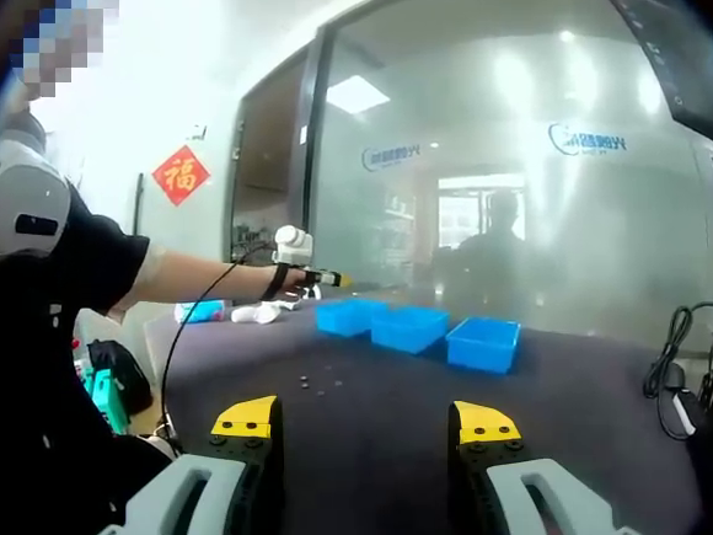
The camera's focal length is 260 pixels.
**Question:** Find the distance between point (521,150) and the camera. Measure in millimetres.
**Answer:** 560 mm.

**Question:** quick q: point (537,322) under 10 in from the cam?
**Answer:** No.

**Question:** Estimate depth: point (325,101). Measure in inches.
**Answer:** 41.3 in.

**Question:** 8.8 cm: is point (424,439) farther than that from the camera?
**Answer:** Yes.

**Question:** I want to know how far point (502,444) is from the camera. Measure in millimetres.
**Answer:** 62 mm.

